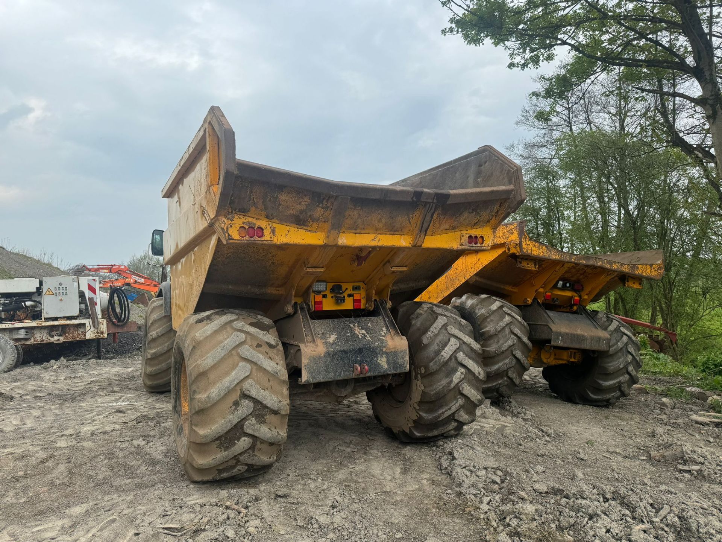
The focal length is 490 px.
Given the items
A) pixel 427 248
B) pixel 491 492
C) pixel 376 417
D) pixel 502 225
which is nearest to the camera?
pixel 491 492

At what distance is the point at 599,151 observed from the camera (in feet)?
39.3

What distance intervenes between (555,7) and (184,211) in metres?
6.77

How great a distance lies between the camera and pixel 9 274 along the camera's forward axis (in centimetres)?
1827

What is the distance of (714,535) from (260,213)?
269 centimetres

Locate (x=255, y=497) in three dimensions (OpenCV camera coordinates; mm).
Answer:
(-579, 1241, 2699)

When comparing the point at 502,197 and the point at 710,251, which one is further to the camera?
the point at 710,251

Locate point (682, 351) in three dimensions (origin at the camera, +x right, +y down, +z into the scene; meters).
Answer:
(6.56, 1.64, 10.03)

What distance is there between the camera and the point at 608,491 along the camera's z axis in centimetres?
275

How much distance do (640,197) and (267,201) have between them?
433 inches

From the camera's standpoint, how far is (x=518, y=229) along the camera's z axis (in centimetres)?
494

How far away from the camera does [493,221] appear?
11.5ft

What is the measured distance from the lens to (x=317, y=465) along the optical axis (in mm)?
3285

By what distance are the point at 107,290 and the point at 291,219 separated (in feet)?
34.5

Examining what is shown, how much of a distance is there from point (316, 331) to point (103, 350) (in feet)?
27.4

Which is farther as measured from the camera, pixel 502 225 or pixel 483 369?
pixel 502 225

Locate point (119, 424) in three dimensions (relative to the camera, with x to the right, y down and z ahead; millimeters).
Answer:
(-2087, 1325, 4242)

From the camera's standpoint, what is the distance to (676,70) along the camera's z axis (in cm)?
739

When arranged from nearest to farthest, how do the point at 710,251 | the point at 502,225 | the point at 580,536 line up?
the point at 580,536
the point at 502,225
the point at 710,251

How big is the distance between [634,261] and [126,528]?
6024mm

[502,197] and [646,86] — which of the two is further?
[646,86]

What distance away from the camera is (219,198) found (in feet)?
8.29

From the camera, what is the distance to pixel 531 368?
8.37m
